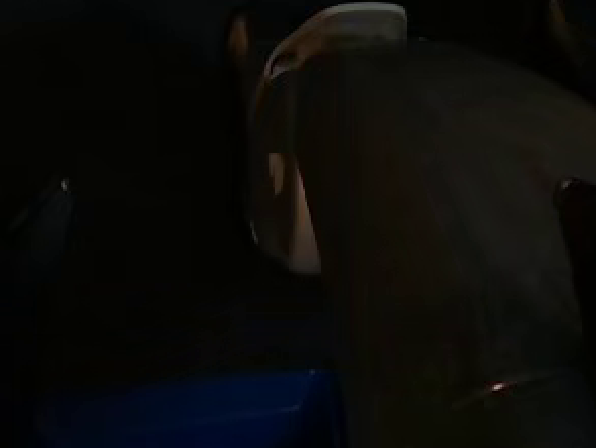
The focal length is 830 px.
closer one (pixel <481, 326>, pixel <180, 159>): pixel <481, 326>
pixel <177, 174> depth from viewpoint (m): 0.609
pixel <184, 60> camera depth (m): 0.592
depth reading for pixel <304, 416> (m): 0.653
